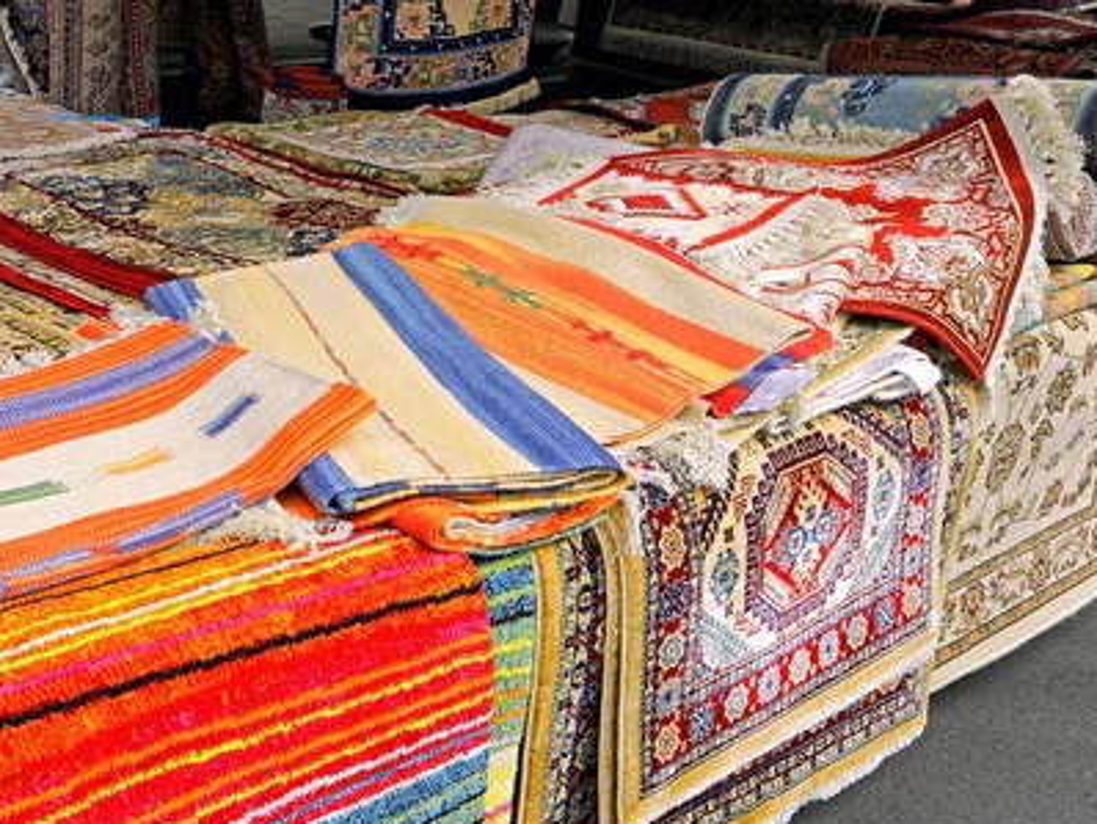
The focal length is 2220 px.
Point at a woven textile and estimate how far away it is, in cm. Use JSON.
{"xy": [894, 199], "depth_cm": 366.9}
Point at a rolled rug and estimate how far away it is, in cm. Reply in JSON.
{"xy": [919, 108], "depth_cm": 389.3}
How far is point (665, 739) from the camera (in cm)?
293.6
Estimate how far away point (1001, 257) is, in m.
3.514
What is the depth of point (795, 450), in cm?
309.1
